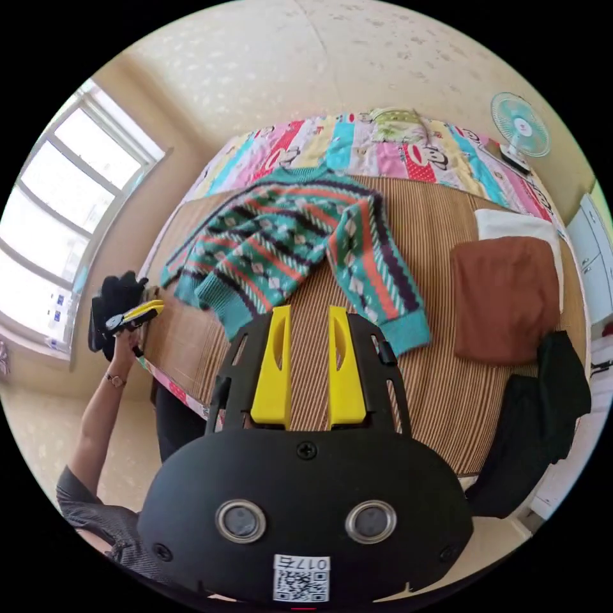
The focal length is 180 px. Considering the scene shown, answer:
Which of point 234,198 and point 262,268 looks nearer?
point 262,268

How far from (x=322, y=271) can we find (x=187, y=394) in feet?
1.623

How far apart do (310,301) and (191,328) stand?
0.368m

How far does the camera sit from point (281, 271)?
40.8cm

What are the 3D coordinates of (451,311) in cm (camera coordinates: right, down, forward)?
(31.1, -0.3, 31.1)

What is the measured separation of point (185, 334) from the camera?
483 mm

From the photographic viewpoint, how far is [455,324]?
0.302 m

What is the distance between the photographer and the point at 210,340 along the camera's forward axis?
17.56 inches

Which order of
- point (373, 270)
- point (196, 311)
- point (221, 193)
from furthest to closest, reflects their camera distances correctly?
point (221, 193) > point (196, 311) > point (373, 270)

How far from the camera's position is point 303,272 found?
392 millimetres

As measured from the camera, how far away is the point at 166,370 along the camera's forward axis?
0.476 meters

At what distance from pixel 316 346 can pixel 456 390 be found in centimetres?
30.8

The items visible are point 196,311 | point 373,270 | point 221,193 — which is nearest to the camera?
point 373,270

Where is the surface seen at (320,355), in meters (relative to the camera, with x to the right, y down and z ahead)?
(0.029, 0.084, 0.357)

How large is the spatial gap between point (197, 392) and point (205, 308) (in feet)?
0.782

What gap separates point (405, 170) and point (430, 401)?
0.693m

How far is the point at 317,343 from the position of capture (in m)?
0.365

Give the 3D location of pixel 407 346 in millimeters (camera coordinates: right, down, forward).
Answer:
(185, 60, 297)

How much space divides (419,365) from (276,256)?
1.285ft

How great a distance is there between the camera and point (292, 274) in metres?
0.399

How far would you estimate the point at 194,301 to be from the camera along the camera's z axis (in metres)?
0.495

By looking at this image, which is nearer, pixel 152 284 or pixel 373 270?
pixel 373 270

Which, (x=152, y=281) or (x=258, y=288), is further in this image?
(x=152, y=281)
